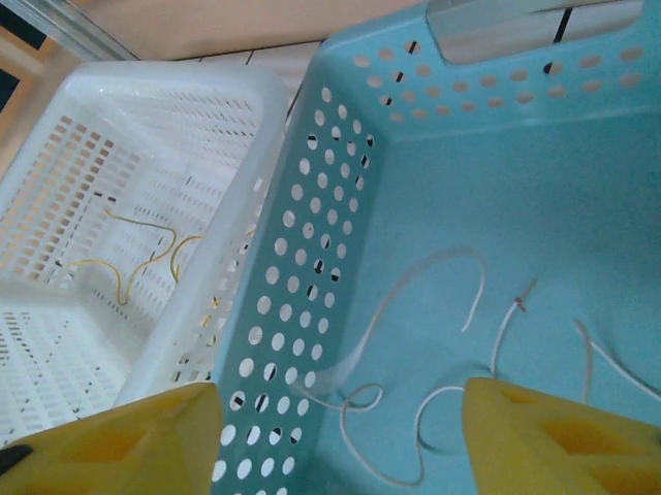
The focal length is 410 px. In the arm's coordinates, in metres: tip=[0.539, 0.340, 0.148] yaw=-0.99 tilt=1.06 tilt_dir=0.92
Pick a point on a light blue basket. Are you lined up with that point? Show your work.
Light blue basket: at (416, 155)
Where the gripper would land if lowered straight down: (479, 436)
Error right in the picture ≈ -0.006 m
Error up in the picture ≈ 0.161 m
Picture right, in the arm's axes = (cos(yaw), sin(yaw)) = (cos(-0.99), sin(-0.99)) = (0.549, -0.836)
Picture up, in the arm's axes = (-sin(yaw), cos(yaw)) = (0.836, 0.549)
Move = error right × picture right + error up × picture up = -0.006 × (0.549, -0.836) + 0.161 × (0.836, 0.549) = (0.131, 0.093) m
Goal = tip + move = (0.539, 0.340) + (0.131, 0.093) = (0.670, 0.433) m
Length of the move = √(0.131² + 0.093²) = 0.161 m
Lined up (within 0.02 m)? 0.161 ≥ 0.02, so no
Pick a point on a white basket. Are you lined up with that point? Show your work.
White basket: at (146, 141)
Where the gripper would land if lowered straight down: (479, 436)
Error right in the picture ≈ -0.291 m
Error up in the picture ≈ 0.306 m
Picture right, in the arm's axes = (cos(yaw), sin(yaw)) = (cos(-0.99), sin(-0.99)) = (0.549, -0.836)
Picture up, in the arm's axes = (-sin(yaw), cos(yaw)) = (0.836, 0.549)
Move = error right × picture right + error up × picture up = -0.291 × (0.549, -0.836) + 0.306 × (0.836, 0.549) = (0.096, 0.411) m
Goal = tip + move = (0.539, 0.340) + (0.096, 0.411) = (0.635, 0.751) m
Length of the move = √(0.096² + 0.411²) = 0.422 m
Lined up (within 0.02 m)? 0.422 ≥ 0.02, so no
